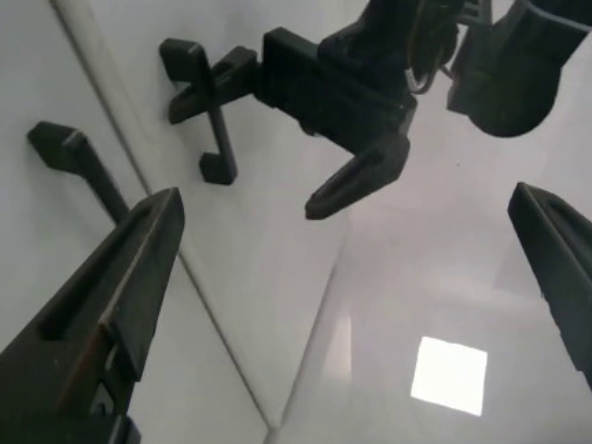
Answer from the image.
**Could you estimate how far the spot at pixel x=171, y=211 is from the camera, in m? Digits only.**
0.117

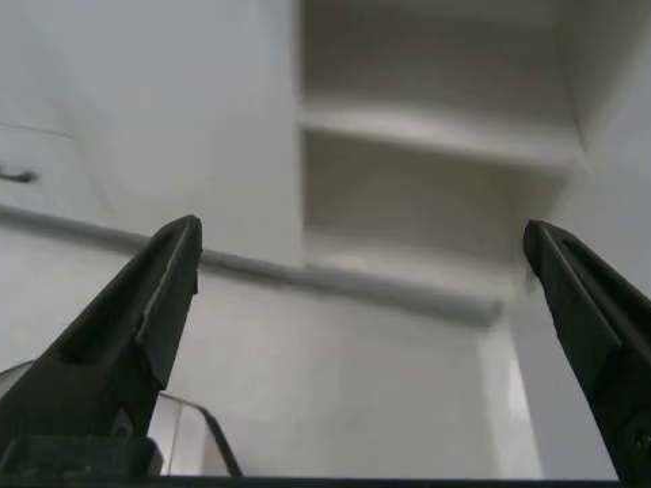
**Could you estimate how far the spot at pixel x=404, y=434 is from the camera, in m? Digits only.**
0.707

